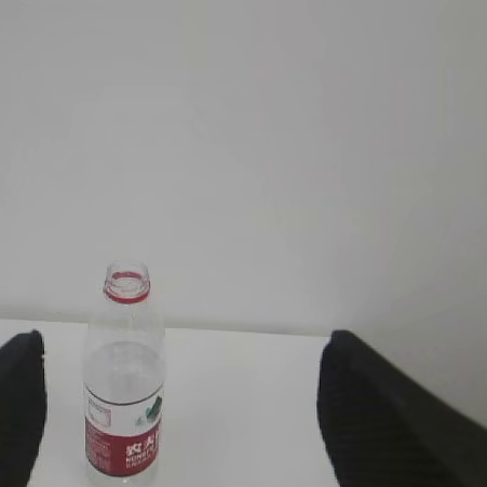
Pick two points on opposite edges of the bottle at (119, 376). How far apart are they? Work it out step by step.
True span ≈ 6.0 cm
Edge pixels: (83, 376), (164, 376)
Span in pixels = 164 − 83 = 81 px
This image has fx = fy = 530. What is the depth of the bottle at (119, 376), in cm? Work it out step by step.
Distance = focal length × true span ÷ span in pixels = 530 × 6.0 ÷ 81 = 39.3 cm
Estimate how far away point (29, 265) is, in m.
0.62
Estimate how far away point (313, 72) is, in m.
0.49
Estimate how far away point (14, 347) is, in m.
0.11
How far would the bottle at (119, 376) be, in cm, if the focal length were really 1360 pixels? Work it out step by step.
Distance = focal length × true span ÷ span in pixels = 1360 × 6.0 ÷ 81 = 100.7 cm
